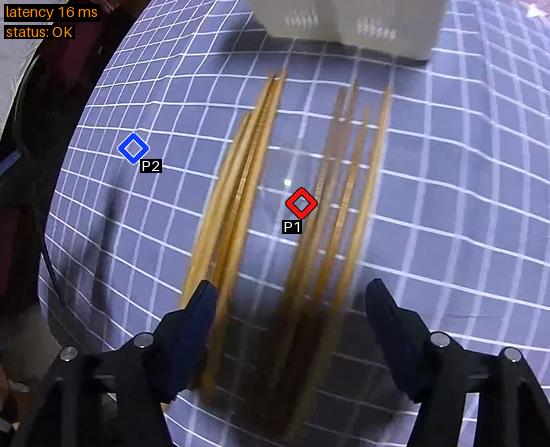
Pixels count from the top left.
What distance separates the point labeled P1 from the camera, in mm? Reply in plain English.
Looks like 168mm.
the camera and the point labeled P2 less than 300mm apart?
Yes.
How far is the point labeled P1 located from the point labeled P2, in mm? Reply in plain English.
It comes to 167mm.
